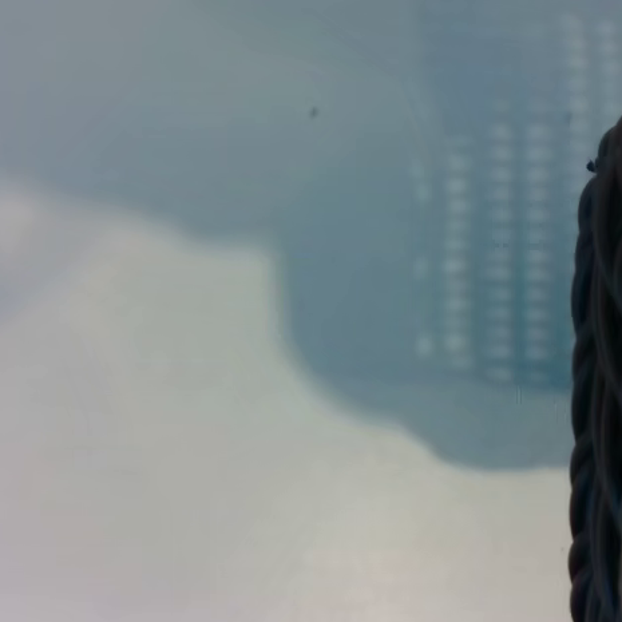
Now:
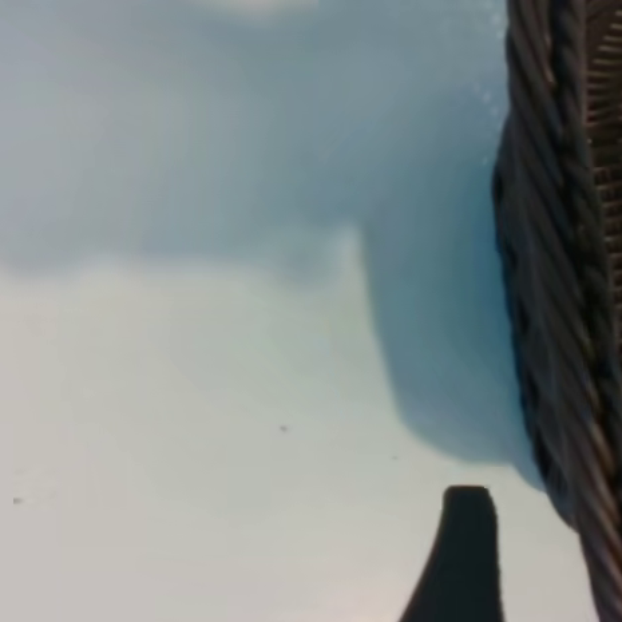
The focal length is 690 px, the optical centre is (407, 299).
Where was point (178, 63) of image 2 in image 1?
out of view
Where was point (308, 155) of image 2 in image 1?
out of view
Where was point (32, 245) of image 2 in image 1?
out of view
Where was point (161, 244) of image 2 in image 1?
out of view
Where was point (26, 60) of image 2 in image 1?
out of view
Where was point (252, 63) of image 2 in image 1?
out of view
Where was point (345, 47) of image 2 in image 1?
out of view
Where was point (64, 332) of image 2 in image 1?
out of view
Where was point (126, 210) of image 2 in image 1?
out of view
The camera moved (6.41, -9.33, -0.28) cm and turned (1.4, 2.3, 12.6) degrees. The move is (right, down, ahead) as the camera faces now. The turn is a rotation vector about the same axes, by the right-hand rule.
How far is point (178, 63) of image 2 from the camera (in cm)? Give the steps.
Match in image 1: out of view, so can't triangulate
Depth ≈ 21.0 cm
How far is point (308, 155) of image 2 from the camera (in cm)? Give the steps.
Match in image 1: out of view, so can't triangulate
Depth ≈ 22.1 cm
